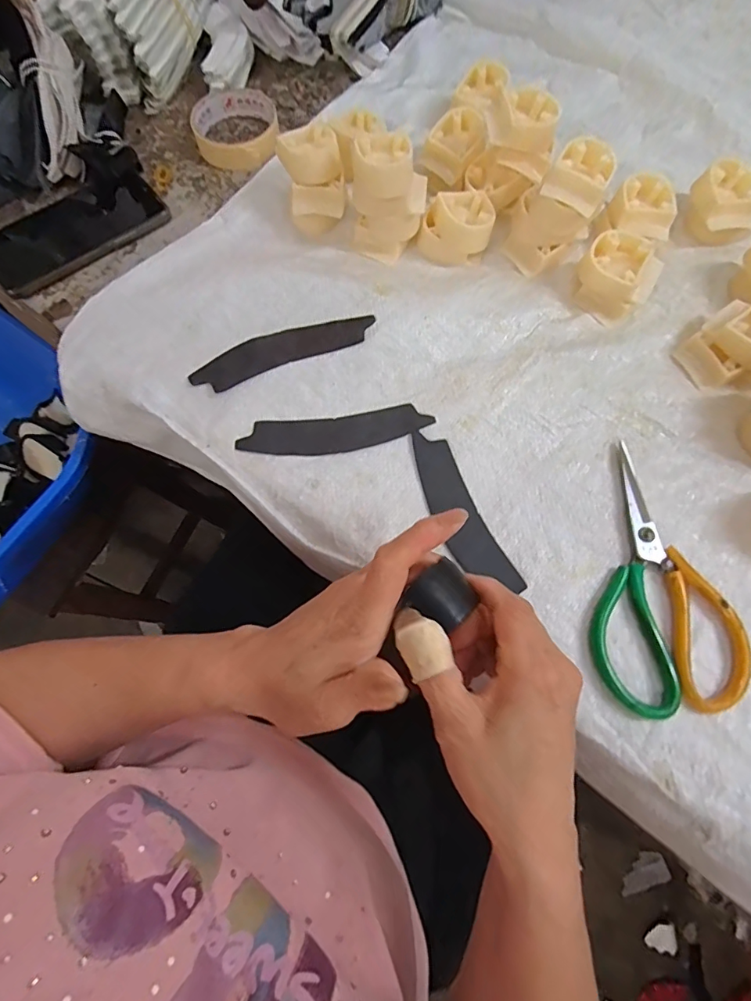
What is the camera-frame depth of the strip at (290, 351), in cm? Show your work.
Opposite edges: (189, 382), (374, 316)
Real size across the line of sight ≈ 16.4 cm
Size in the image = sqrt((374 - 189)^2 + (382 - 316)^2) = 196 px
Focal length ≈ 470 px
Distance = focal length * real size / size in the image = 470 * 16.4 / 196 = 39.3 cm
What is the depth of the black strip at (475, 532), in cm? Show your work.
Opposite edges: (419, 431), (505, 586)
Real size across the line of sight ≈ 13.6 cm
Size in the image = sqrt((505 - 419)^2 + (586 - 431)^2) = 177 px
Distance = focal length * real size / size in the image = 470 * 13.6 / 177 = 36.1 cm
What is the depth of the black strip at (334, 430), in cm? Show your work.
Opposite edges: (234, 445), (435, 422)
Real size across the line of sight ≈ 16.3 cm
Size in the image = sqrt((435 - 234)^2 + (445 - 422)^2) = 202 px
Distance = focal length * real size / size in the image = 470 * 16.3 / 202 = 37.9 cm
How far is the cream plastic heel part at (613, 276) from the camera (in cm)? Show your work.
Opposite edges: (641, 237), (591, 315)
Real size across the line of sight ≈ 7.9 cm
Size in the image = sqrt((641 - 591)^2 + (315 - 237)^2) = 93 px
Distance = focal length * real size / size in the image = 470 * 7.9 / 93 = 39.9 cm
